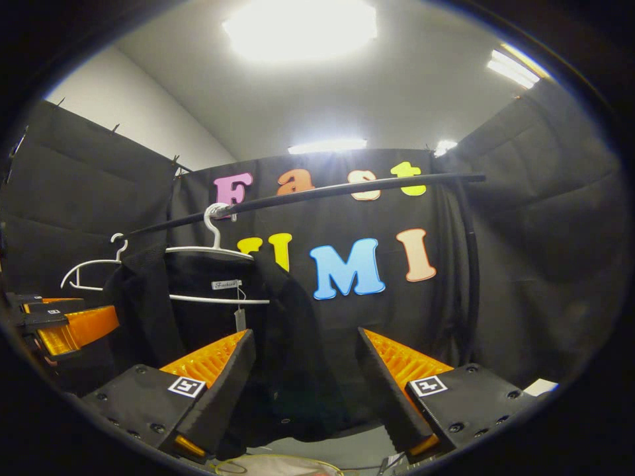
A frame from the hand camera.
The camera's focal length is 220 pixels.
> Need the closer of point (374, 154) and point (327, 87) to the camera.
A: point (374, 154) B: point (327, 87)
A: point (374, 154)
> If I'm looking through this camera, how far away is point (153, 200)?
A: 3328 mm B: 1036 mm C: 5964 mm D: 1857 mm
B: 1036 mm
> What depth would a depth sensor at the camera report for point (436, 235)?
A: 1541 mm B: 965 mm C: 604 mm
B: 965 mm
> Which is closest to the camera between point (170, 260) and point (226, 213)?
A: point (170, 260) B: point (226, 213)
A: point (170, 260)
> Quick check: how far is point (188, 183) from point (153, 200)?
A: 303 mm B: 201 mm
A: 303 mm
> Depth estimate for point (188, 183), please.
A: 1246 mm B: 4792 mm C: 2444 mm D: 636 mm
A: 1246 mm
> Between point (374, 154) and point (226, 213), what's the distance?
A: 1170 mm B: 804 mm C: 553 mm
A: 1170 mm
